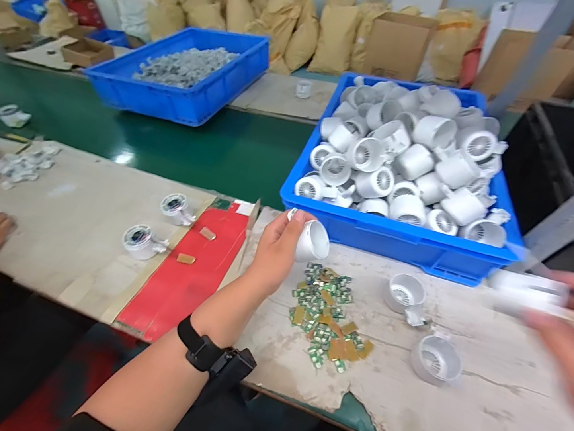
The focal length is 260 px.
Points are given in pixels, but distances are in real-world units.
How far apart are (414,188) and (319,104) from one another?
619 millimetres

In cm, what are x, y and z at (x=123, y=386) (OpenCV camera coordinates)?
(-20.6, 21.5, 32.2)

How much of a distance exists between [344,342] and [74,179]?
0.789 metres

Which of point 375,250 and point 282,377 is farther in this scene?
point 375,250

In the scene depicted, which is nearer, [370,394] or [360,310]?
[370,394]

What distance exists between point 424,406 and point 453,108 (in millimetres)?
519

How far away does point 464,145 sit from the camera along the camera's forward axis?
48.6 cm

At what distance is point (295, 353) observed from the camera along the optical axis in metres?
0.423

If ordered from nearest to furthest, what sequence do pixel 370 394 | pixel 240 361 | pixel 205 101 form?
pixel 240 361 < pixel 370 394 < pixel 205 101

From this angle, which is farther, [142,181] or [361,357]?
[142,181]

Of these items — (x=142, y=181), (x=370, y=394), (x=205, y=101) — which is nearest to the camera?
(x=370, y=394)

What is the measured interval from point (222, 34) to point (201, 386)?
56.17 inches

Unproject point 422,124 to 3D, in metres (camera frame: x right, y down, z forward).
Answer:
(0.250, -0.167, 0.471)

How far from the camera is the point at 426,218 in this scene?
458mm

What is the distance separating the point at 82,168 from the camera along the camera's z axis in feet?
2.358

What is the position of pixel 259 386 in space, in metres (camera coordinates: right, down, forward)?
(-0.042, 0.261, 0.392)

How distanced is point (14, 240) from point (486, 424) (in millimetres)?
929

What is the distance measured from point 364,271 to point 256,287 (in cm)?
25.9

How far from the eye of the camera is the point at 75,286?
49.7 centimetres

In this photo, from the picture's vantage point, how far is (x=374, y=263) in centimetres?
53.1

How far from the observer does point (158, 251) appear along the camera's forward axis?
527mm

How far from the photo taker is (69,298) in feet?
1.575

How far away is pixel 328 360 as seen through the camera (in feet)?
1.353
